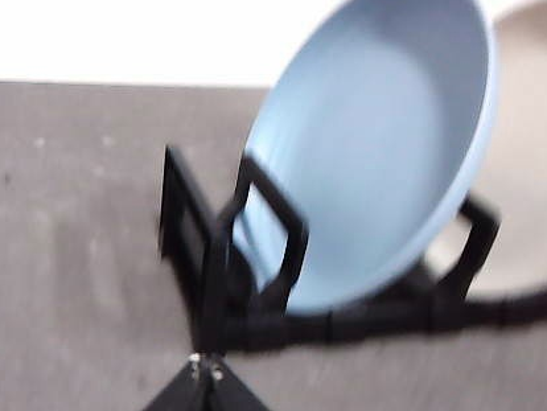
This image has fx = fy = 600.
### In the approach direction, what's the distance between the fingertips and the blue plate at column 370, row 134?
0.255 m

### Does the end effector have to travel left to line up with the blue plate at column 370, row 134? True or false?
false

